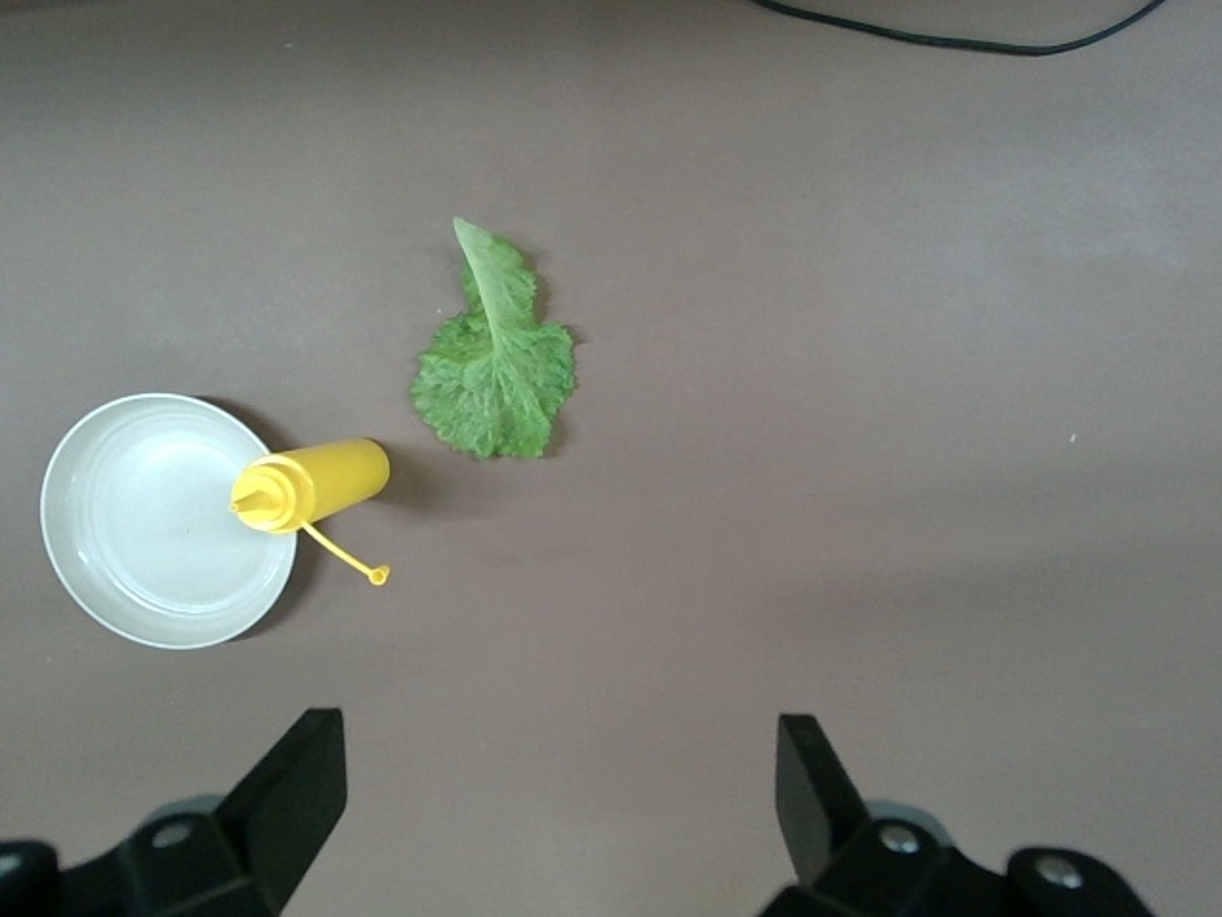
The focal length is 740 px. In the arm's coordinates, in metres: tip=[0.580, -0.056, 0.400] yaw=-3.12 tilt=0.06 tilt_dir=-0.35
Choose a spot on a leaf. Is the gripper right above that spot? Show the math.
Leaf: at (493, 381)
Where the gripper would land: (624, 489)
Gap right in the image: about -0.094 m
Gap up in the image: about 0.083 m
Image right, in the arm's axes = (cos(yaw), sin(yaw)) = (cos(-3.12), sin(-3.12)) = (-1.000, -0.022)
Image up, in the arm's axes = (-sin(yaw), cos(yaw)) = (0.022, -1.000)
Move = gap right * image right + gap up * image up = -0.094 * (-1.000, -0.022) + 0.083 * (0.022, -1.000) = (0.096, -0.081) m
Goal = tip + move = (0.580, -0.056) + (0.096, -0.081) = (0.676, -0.137) m
Length of the move = sqrt(0.096^2 + (-0.081)^2) = 0.126 m
Lined up (within 0.02 m)? 0.126 >= 0.02, so no
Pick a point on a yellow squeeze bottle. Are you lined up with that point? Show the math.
Yellow squeeze bottle: at (287, 491)
Where the gripper would land: (624, 489)
Gap right in the image: about -0.187 m
Gap up in the image: about 0.020 m
Image right, in the arm's axes = (cos(yaw), sin(yaw)) = (cos(-3.12), sin(-3.12)) = (-1.000, -0.022)
Image up, in the arm's axes = (-sin(yaw), cos(yaw)) = (0.022, -1.000)
Move = gap right * image right + gap up * image up = -0.187 * (-1.000, -0.022) + 0.020 * (0.022, -1.000) = (0.187, -0.016) m
Goal = tip + move = (0.580, -0.056) + (0.187, -0.016) = (0.767, -0.072) m
Length of the move = sqrt(0.187^2 + (-0.016)^2) = 0.188 m
Lined up (within 0.02 m)? 0.188 >= 0.02, so no
